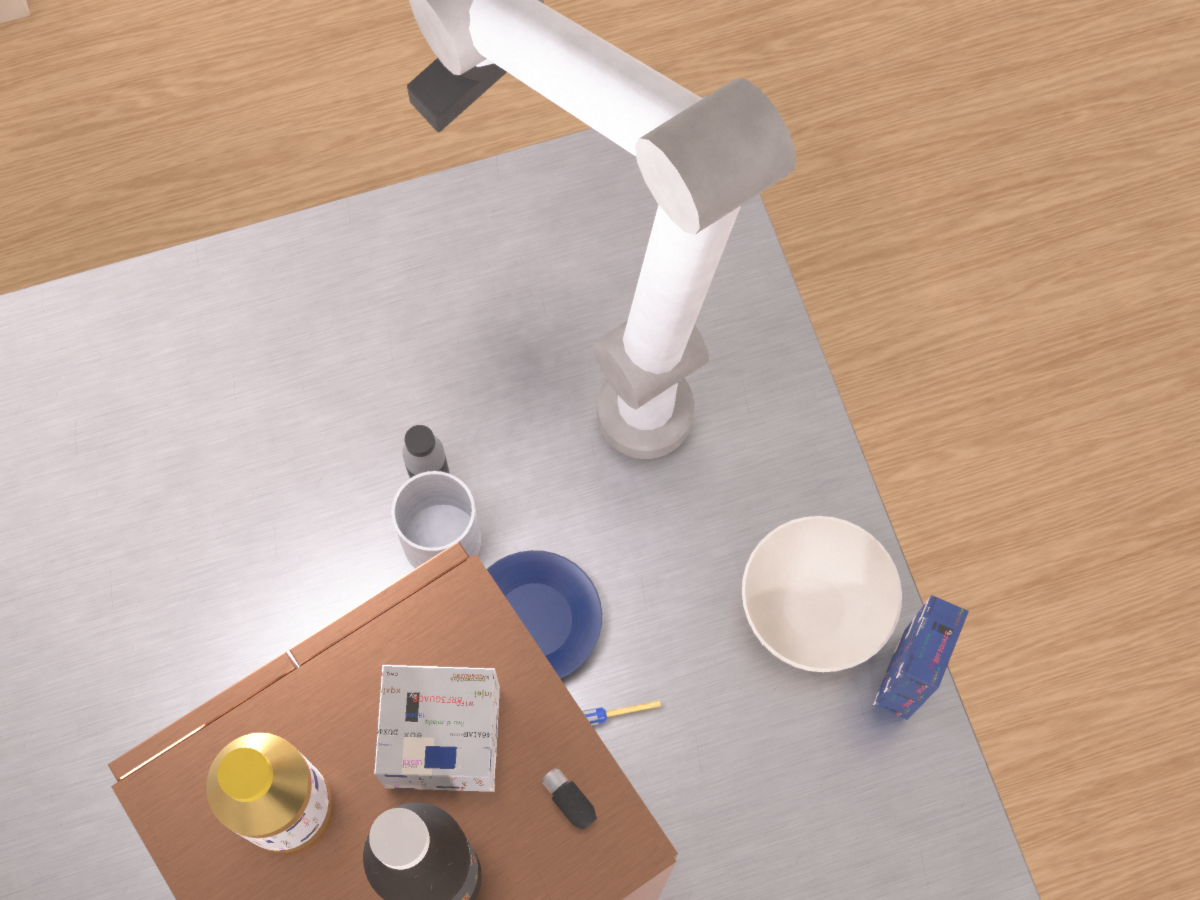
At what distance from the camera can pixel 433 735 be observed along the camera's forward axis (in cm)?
106.9

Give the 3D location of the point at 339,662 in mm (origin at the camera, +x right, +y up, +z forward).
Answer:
(-177, -144, 1148)

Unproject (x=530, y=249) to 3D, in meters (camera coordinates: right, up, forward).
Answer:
(-0.079, 0.228, 1.919)

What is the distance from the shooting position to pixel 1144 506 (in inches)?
109.41

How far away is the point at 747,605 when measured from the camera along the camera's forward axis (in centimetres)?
173.1

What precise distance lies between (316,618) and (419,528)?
143mm

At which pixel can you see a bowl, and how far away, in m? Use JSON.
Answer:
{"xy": [821, 594], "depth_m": 1.783}

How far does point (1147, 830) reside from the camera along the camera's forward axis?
2606 mm

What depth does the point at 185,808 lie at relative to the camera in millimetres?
1115

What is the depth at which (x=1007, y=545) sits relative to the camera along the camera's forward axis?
2.756m

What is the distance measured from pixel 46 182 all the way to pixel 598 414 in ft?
5.109

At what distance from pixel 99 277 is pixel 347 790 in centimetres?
97.4

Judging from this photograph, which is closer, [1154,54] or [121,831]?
[121,831]

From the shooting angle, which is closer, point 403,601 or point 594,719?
point 403,601

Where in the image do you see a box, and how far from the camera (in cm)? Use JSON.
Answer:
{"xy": [921, 657], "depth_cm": 159.6}

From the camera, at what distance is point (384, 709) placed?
107.4 cm

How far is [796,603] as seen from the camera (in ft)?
5.840

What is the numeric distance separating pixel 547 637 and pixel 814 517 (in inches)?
11.99

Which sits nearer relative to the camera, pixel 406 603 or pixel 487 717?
pixel 487 717
